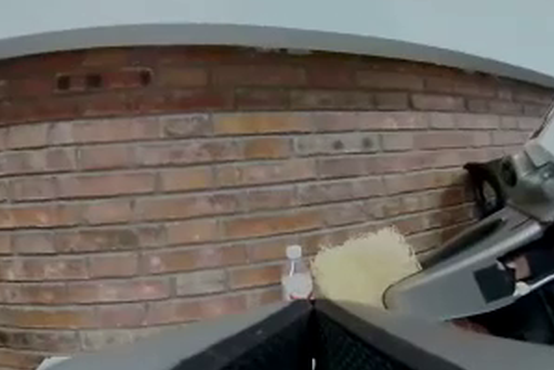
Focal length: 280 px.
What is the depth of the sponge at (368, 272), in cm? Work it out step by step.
Actual span ~ 7.1 cm
Endpoints: (314, 292), (416, 255)
Span in pixels = sqrt((416 - 314)**2 + (292 - 255)**2) = 109 px
Depth = focal length * actual span / span in pixels = 280 * 7.1 / 109 = 18.2 cm
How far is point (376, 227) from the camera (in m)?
0.72
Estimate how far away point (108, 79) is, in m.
0.53
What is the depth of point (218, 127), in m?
0.61
